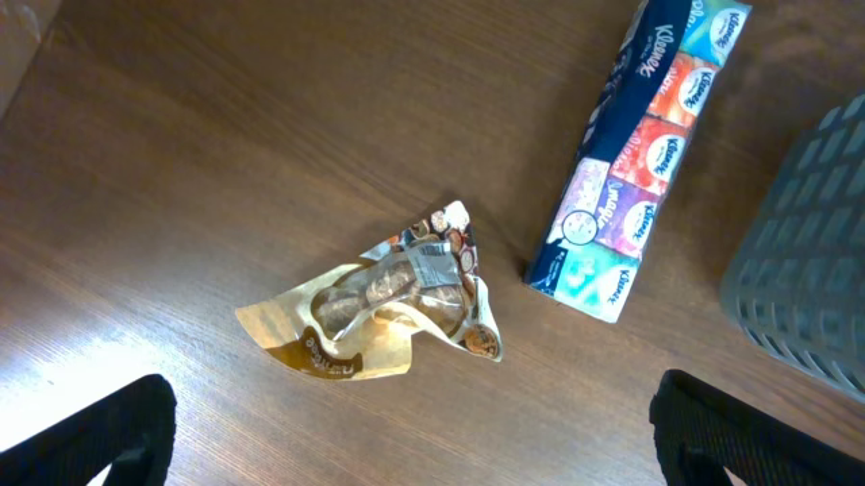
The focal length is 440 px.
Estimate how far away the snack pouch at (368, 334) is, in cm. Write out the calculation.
Actual size ≈ 16.3 cm
Opposite edges: (298, 369), (479, 279)
Apparent size = √((479 - 298)² + (369 - 279)²) = 202 px
Distance = focal length × actual size / apparent size = 440 × 16.3 / 202 = 35.5 cm
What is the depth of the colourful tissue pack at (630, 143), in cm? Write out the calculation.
Actual size ≈ 7.5 cm
Opposite edges: (588, 125), (678, 164)
Apparent size = √((678 - 588)² + (164 - 125)²) = 98 px
Distance = focal length × actual size / apparent size = 440 × 7.5 / 98 = 33.7 cm
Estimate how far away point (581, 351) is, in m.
0.393
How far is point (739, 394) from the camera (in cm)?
38.7
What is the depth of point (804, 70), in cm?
38.7
